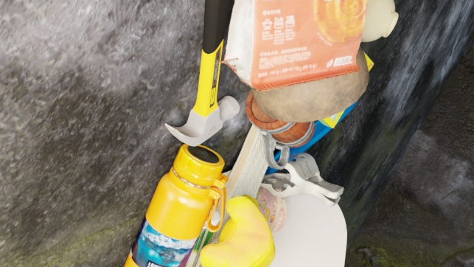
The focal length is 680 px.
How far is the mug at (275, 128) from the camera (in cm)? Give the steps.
Edges: (245, 102), (312, 135)
Actual size ≈ 11.2 cm
Size in pixels = √((312 - 245)² + (135 - 102)²) = 75 px
Distance = focal length × actual size / size in pixels = 680 × 11.2 / 75 = 101.5 cm
